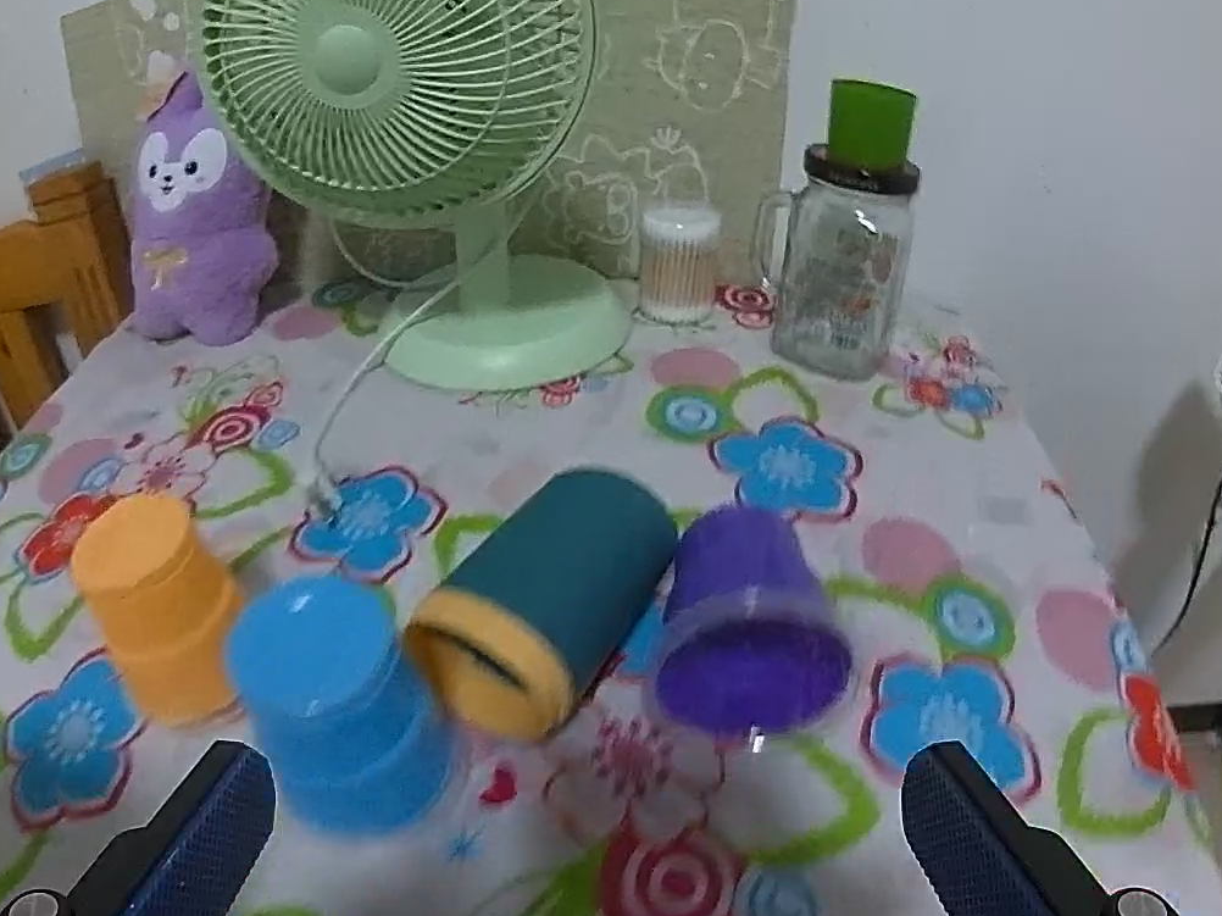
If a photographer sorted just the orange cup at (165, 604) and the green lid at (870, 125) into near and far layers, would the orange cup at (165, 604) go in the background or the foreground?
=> the foreground
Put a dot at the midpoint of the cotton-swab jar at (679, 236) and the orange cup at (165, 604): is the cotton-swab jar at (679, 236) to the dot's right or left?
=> right
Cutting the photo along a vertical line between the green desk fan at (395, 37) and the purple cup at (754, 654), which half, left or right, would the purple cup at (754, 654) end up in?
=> right
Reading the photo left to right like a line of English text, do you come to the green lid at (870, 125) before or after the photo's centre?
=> after
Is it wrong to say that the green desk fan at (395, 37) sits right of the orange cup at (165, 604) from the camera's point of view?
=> no
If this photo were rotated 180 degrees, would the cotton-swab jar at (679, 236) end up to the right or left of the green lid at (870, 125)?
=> right
